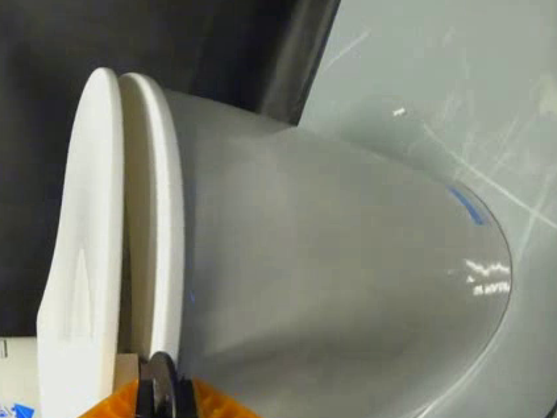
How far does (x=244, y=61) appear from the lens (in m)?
0.737

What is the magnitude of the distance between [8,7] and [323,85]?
56.2 cm

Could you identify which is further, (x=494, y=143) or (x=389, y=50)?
(x=389, y=50)

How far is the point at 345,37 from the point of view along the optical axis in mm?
725

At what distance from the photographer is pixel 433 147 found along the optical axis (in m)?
0.588

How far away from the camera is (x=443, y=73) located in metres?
0.577

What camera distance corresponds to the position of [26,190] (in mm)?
659

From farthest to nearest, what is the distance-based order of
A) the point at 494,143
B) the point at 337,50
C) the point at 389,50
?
the point at 337,50, the point at 389,50, the point at 494,143

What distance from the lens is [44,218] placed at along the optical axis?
70.2cm

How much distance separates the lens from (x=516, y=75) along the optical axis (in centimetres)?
47.4

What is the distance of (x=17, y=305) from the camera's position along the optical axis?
2.503 feet

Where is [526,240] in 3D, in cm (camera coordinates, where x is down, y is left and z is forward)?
(4.1, -30.6, 46.1)

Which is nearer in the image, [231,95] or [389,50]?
[389,50]

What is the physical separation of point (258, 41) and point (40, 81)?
15.39 inches

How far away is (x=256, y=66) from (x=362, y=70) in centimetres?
19.6

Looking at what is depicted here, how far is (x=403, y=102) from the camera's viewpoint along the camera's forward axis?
0.636m

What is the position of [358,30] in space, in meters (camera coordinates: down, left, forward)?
(-0.352, -0.160, 0.700)

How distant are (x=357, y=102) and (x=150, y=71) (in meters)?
0.351

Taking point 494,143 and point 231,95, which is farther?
point 231,95

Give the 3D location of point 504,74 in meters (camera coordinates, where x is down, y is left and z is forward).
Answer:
(-0.195, -0.313, 0.491)

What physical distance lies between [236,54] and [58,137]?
13.94 inches

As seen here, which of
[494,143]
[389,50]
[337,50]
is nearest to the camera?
[494,143]

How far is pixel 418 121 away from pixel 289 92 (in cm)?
27.6
